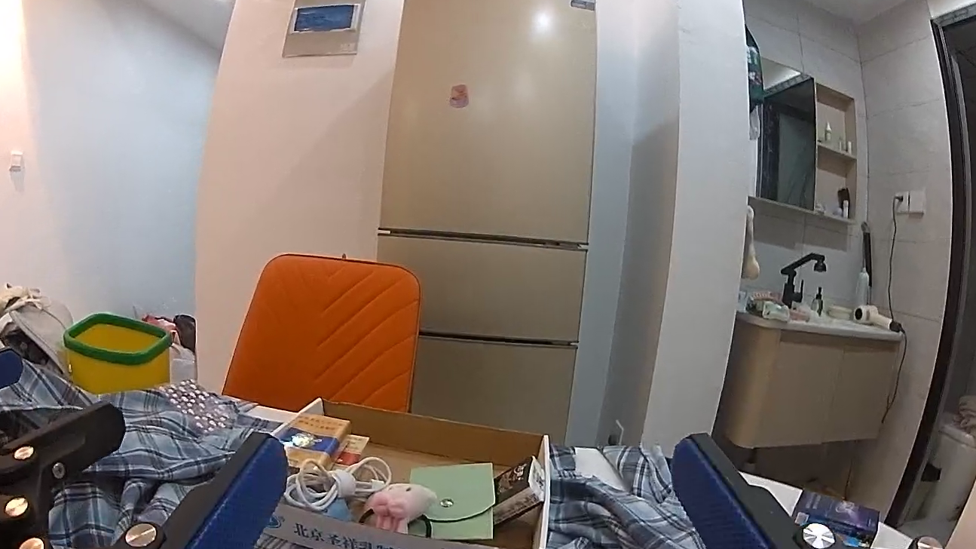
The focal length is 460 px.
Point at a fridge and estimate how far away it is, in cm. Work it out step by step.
Location: (491, 111)
Edge pixels: (383, 185), (589, 201)
Apparent span = sqrt((589 - 383)^2 + (201 - 185)^2) = 207 px
True span: about 50.8 cm
Distance from the camera = focal length * true span / apparent span = 460 * 50.8 / 207 = 112.9 cm
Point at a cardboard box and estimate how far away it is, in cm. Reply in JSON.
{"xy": [407, 440], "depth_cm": 45.2}
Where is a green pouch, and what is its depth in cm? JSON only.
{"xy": [462, 516], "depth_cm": 31.1}
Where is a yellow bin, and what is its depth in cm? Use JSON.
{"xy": [139, 366], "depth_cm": 40.0}
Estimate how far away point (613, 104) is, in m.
1.551
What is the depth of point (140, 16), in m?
2.044
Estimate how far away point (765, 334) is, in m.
1.187
